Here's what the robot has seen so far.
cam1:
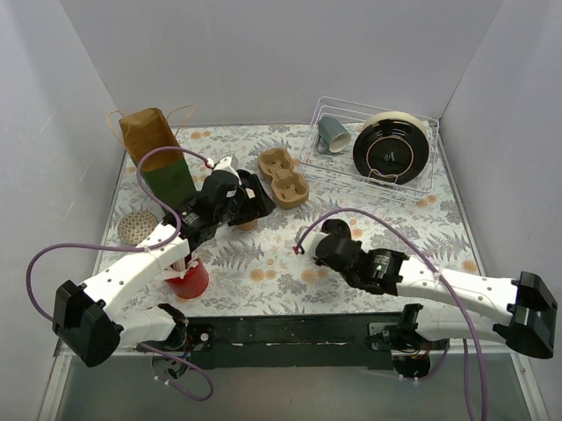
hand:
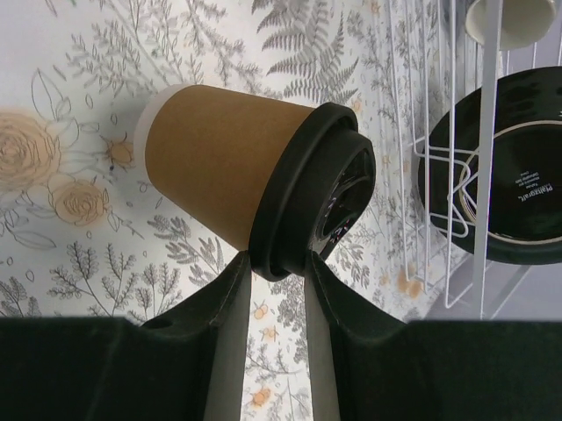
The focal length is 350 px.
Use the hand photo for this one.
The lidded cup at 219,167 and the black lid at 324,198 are 5 centimeters apart.
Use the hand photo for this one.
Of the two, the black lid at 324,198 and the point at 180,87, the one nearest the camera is the black lid at 324,198.
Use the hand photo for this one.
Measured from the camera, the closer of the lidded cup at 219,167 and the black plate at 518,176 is the lidded cup.
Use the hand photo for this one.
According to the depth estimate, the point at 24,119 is 18 centimeters from the camera.
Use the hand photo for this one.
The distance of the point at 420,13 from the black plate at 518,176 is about 21 centimeters.
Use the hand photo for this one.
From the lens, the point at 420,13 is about 38 centimeters away.
